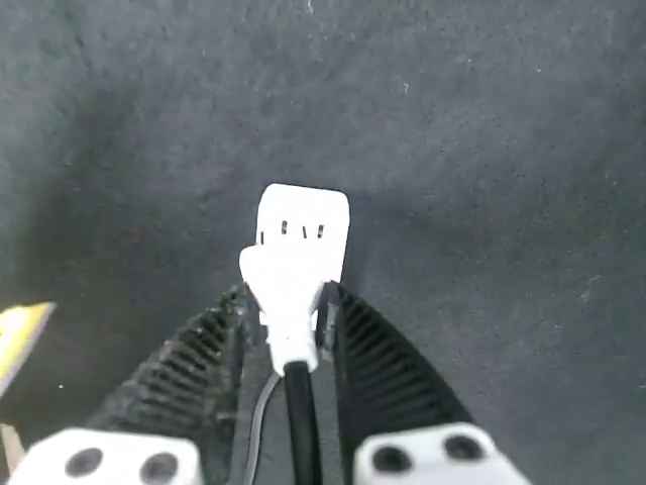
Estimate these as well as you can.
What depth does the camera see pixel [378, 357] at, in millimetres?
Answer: 101
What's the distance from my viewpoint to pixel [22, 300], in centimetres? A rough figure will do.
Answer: 19
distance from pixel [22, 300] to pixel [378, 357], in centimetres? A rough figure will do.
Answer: 16
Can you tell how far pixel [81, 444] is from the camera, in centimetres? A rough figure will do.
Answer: 7
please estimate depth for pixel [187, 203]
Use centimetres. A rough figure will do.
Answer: 17
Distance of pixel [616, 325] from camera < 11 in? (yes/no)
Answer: yes
